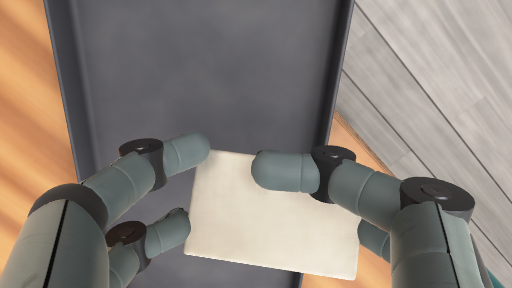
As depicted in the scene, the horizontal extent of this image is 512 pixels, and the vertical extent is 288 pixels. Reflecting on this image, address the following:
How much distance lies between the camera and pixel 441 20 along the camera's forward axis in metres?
0.861

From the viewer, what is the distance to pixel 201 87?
202mm

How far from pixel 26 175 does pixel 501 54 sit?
121.5cm

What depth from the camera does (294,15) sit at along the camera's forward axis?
0.600 feet

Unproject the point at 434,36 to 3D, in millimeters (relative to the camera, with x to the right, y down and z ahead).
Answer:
(558, -336, 879)

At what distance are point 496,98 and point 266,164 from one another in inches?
46.46

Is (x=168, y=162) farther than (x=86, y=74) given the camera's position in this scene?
No

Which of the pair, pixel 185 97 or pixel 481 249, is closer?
pixel 185 97

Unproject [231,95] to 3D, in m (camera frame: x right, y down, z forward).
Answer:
(-0.018, -0.035, 0.204)

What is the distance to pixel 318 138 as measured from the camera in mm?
211

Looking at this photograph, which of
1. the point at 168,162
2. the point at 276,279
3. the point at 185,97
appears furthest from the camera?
the point at 276,279

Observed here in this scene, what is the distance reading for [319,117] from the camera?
0.680 feet

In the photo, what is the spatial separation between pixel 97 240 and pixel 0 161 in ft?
0.797

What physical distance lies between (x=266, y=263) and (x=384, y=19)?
3.088 feet

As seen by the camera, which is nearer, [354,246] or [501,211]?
[354,246]

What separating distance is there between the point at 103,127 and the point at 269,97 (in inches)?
5.08

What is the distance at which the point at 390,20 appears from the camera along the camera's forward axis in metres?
0.865

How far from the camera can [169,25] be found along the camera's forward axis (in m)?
0.187

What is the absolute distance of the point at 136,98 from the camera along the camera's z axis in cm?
20.6

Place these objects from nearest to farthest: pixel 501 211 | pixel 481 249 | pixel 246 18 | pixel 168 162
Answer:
pixel 168 162, pixel 246 18, pixel 501 211, pixel 481 249

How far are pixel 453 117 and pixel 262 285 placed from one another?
100.3 cm

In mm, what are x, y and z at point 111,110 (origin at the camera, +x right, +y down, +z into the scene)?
(-108, -25, 210)

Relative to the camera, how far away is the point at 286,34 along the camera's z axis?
18.7 centimetres
